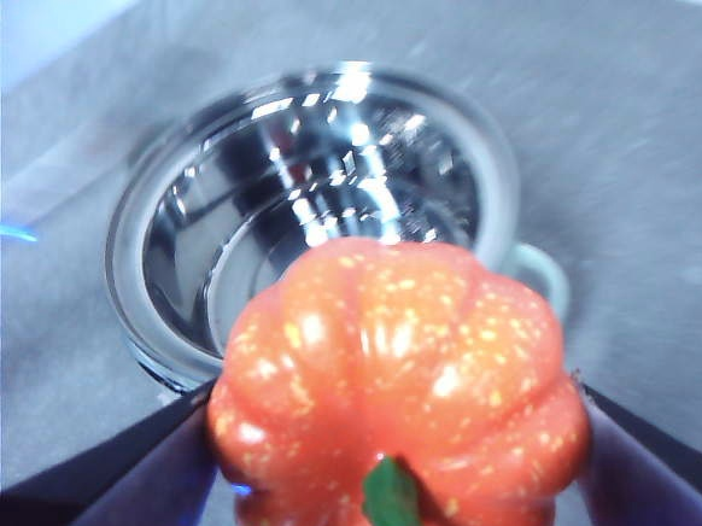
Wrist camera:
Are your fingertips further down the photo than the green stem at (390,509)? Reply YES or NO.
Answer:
NO
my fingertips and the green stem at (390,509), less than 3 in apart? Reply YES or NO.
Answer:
YES
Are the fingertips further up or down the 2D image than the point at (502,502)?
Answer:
up
